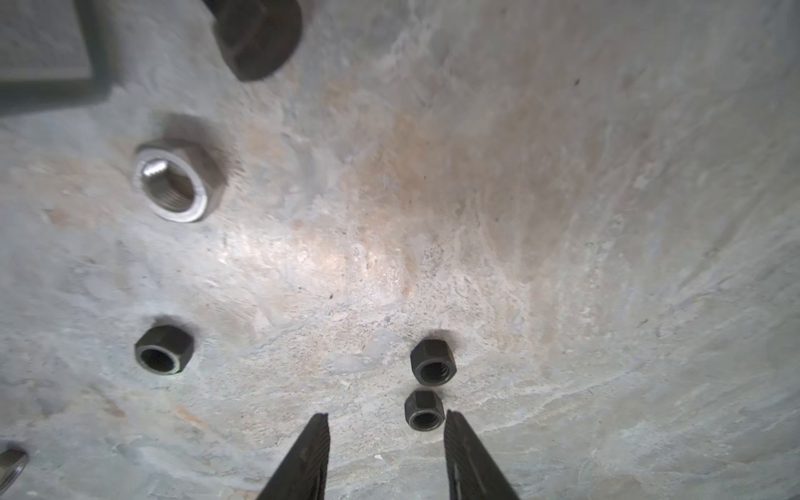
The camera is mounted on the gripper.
From the camera's viewpoint, should the silver nut at (179, 181) be moved left or right to close the sideways gap to the black hex nut at (423, 403)?

right

If you convert top-origin pixel y to y-up coordinates using y' = height - y, which has the smaller y', the silver nut at (179, 181) or the black hex nut at (423, 403)?

the black hex nut

Towing the black hex nut at (423, 403) and the silver nut at (179, 181) away from the lens together, is the black hex nut at (423, 403) the trailing one?

no

First claim: the silver nut at (179, 181) is closer to the camera than the black hex nut at (423, 403). Second claim: the black hex nut at (423, 403) is closer to the camera than the silver nut at (179, 181). Which should be accepted, the first claim or the second claim?

the first claim

If this shot were printed on clear film and looked at from the back, would the silver nut at (179, 181) appear on the left or right of the black hex nut at (423, 403)?

right

